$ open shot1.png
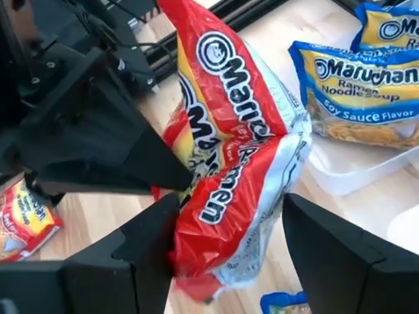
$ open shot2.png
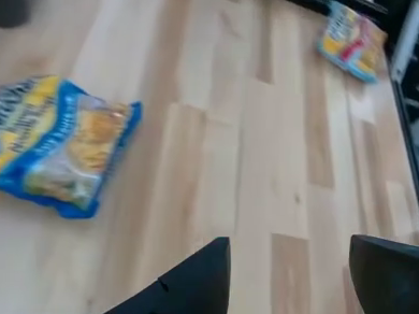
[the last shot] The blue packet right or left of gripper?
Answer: left
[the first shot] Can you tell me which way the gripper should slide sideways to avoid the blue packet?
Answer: left
